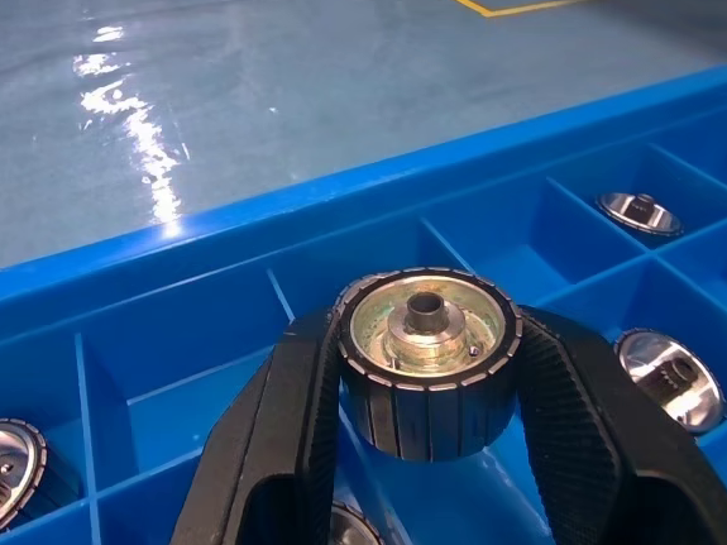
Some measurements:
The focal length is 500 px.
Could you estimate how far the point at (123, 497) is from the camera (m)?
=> about 0.110 meters
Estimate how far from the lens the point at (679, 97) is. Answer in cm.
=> about 20.0 centimeters
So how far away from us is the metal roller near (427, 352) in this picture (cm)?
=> about 8.5 centimeters
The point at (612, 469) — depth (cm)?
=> about 5.9 centimeters
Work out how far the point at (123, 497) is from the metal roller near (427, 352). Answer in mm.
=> about 78 millimeters
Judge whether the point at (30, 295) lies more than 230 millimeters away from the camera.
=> no
